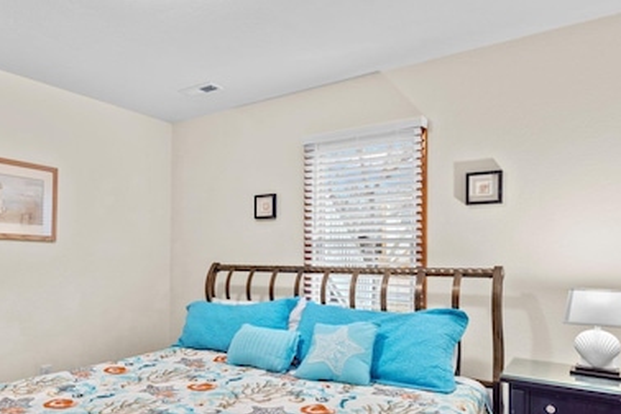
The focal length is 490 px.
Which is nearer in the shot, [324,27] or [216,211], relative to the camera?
[324,27]

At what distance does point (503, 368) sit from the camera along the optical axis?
8.71 ft

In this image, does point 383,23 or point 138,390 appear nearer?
point 138,390

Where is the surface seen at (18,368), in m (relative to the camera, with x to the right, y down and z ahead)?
(-1.97, 1.09, 3.00)

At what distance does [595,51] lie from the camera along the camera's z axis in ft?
9.28

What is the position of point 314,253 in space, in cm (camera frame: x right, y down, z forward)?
(1, 34, 351)

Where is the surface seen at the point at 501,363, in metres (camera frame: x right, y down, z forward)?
(0.98, 0.83, 2.66)

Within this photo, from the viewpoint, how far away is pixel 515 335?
2814mm

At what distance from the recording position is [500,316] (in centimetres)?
269

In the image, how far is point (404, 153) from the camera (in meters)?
3.24

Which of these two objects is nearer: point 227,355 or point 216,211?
point 227,355

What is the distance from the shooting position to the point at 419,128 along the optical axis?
10.4 ft

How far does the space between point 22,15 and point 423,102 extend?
2.32 metres

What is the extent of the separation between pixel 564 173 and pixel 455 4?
3.43 ft

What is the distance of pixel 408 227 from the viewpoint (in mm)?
3180

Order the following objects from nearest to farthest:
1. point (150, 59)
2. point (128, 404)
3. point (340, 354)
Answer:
point (128, 404) < point (340, 354) < point (150, 59)

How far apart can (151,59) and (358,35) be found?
1246 millimetres

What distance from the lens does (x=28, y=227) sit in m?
3.16

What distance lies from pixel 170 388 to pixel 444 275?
1640 mm

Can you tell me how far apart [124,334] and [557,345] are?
3005mm

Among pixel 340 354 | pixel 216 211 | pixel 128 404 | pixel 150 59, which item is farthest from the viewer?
pixel 216 211

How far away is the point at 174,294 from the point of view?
4.18 meters

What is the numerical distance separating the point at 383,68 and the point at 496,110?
75 centimetres
